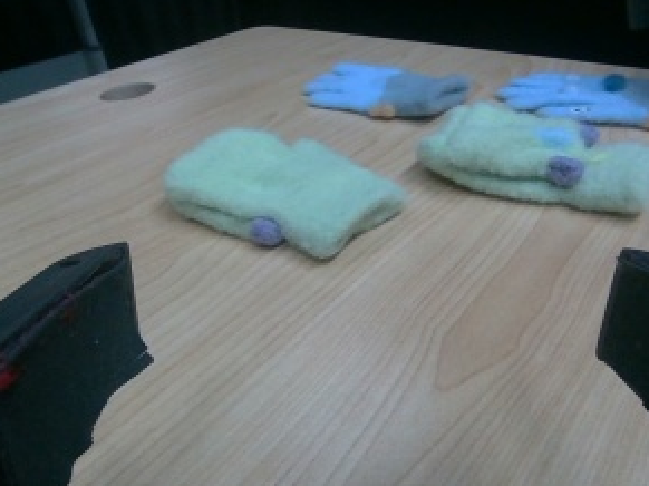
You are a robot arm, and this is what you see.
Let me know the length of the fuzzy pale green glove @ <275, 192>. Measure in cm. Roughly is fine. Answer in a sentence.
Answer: The real-world length of the fuzzy pale green glove @ <275, 192> comes to approximately 11 centimeters.
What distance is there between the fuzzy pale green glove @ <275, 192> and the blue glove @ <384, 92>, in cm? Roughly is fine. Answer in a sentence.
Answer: The straight-line distance between the fuzzy pale green glove @ <275, 192> and the blue glove @ <384, 92> is 16 centimeters.
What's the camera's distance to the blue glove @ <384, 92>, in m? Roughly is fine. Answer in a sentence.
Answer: From the viewpoint of this photo, the blue glove @ <384, 92> is 0.35 meters away.
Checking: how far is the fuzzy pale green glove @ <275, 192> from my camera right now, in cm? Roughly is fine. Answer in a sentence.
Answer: From the viewpoint of this photo, the fuzzy pale green glove @ <275, 192> is 23 centimeters away.
